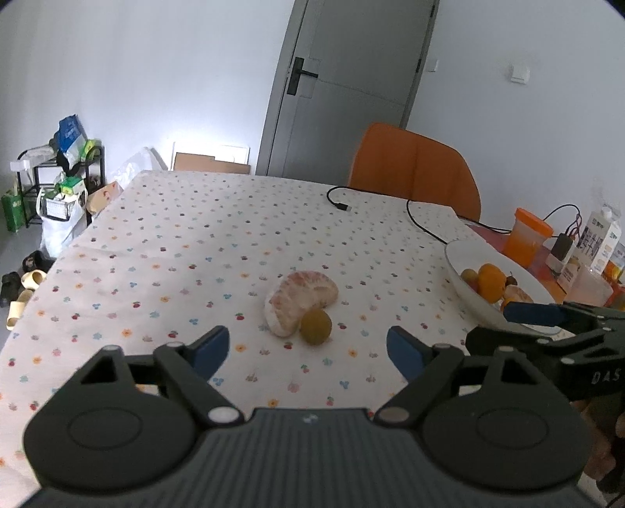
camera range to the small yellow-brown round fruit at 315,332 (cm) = 22
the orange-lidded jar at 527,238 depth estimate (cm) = 49
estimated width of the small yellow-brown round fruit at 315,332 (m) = 0.03
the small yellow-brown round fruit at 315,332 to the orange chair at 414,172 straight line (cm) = 77
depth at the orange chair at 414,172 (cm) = 83
